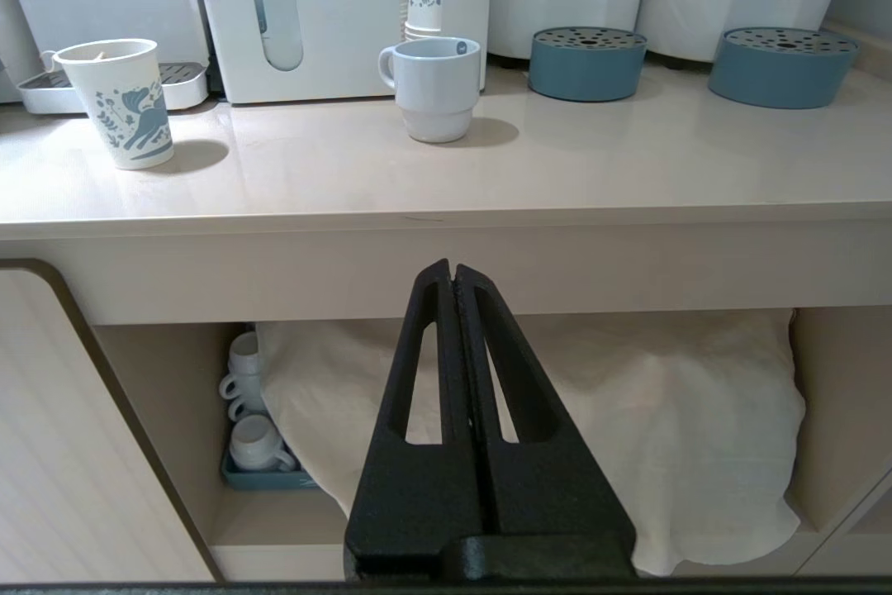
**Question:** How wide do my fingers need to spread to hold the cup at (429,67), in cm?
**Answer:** about 7.2 cm

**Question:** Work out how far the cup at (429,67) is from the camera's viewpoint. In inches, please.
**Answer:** about 17.2 in

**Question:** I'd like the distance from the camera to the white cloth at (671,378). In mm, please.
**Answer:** about 657 mm

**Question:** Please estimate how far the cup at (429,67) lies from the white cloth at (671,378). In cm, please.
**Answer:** about 47.2 cm

